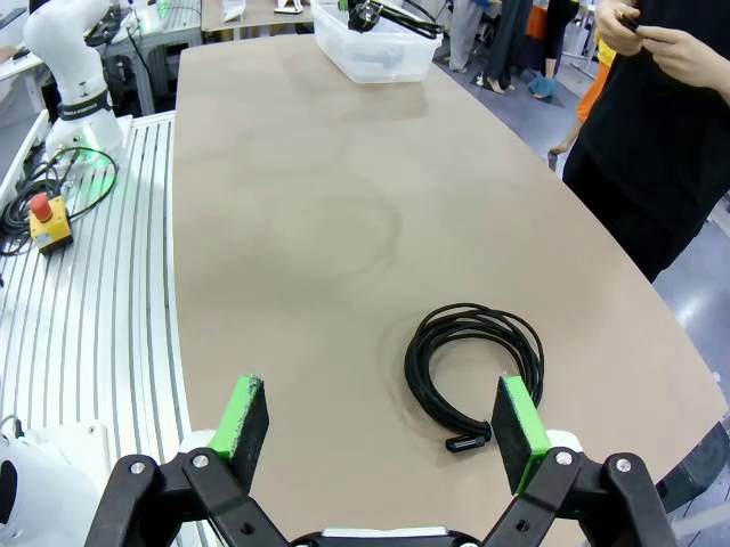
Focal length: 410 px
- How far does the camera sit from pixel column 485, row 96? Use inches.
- 120.5in
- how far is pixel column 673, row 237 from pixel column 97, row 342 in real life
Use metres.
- 1.055m
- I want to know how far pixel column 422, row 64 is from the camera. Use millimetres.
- 766mm
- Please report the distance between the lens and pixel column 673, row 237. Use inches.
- 26.6in
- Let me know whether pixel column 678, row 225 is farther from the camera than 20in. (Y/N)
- Y
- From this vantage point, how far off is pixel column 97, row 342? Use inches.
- 20.1in
